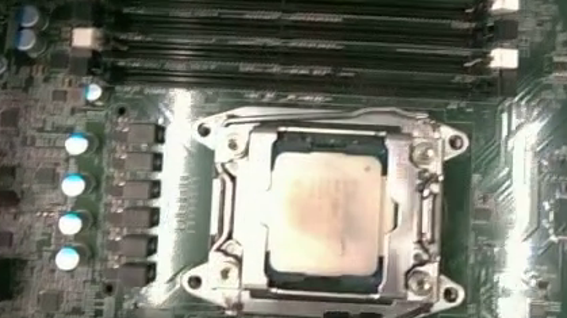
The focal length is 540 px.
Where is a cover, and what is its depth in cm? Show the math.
Position in the image: (420, 206)
Edge pixels: (304, 317), (307, 108)
Apparent span = sqrt((307 - 304)^2 + (317 - 108)^2) = 209 px
Physical span: about 7.6 cm
Depth = focal length * physical span / apparent span = 540 * 7.6 / 209 = 19.6 cm
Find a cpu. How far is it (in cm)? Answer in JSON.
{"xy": [325, 211], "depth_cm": 19.2}
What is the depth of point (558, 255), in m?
0.199
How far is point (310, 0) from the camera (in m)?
0.204
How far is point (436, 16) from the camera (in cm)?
20.2
